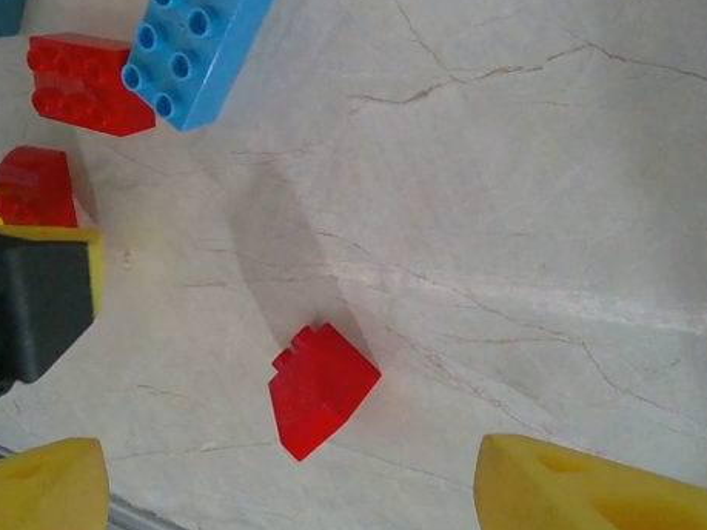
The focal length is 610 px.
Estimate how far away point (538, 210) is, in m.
0.17
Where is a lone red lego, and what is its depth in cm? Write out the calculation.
Pixel: (322, 389)
Edges: (276, 422), (354, 345)
Size in the image = √((354 − 276)² + (422 − 345)²) = 110 px
Physical size ≈ 4.0 cm
Depth = focal length × physical size ÷ size in the image = 610 × 4.0 ÷ 110 = 22.2 cm
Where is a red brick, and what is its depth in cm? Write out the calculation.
Pixel: (90, 83)
Edges: (91, 37), (91, 130)
Size in the image = 130 − 37 = 93 px
Physical size ≈ 3.4 cm
Depth = focal length × physical size ÷ size in the image = 610 × 3.4 ÷ 93 = 22.3 cm
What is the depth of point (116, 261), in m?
0.29
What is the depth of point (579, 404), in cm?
18.9
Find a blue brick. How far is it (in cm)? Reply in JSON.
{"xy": [202, 19], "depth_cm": 18.8}
